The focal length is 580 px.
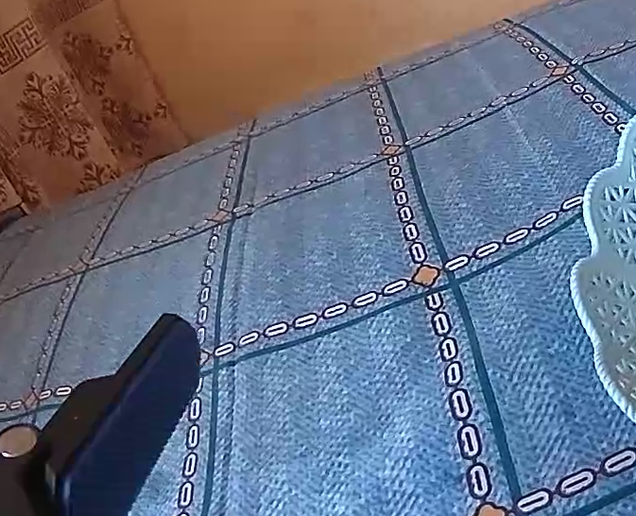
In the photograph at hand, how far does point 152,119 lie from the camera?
1152mm

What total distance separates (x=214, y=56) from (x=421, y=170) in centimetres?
90.8

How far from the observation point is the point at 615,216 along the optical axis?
0.19 meters

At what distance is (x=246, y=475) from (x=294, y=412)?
0.120 ft

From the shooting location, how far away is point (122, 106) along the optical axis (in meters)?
1.11

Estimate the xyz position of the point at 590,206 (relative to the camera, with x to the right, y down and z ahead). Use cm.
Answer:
(9.5, -1.6, 18.8)

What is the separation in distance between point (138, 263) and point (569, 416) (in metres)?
0.31

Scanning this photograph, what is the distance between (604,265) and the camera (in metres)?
0.18

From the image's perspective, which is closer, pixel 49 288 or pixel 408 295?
pixel 408 295

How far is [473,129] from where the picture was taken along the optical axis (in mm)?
351

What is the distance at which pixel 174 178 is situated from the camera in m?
0.50

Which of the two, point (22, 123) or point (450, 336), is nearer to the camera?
point (450, 336)

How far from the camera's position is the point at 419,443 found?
0.21 m

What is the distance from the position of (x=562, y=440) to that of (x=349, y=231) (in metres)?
0.18

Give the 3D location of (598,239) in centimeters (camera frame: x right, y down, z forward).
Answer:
(9.6, -0.4, 18.5)

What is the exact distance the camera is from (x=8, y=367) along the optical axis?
36.8 cm

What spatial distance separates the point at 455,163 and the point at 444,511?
0.21m

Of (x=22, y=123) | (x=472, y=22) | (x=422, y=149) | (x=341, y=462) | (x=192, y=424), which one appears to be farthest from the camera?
(x=472, y=22)

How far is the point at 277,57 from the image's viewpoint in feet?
3.70

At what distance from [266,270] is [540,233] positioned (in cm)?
15.3

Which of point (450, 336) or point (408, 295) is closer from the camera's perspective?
point (450, 336)

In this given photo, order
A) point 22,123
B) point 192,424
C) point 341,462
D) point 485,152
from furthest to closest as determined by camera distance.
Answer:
point 22,123
point 485,152
point 192,424
point 341,462

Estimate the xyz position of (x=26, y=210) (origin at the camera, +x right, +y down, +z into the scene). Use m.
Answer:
(-0.381, -0.045, 0.688)
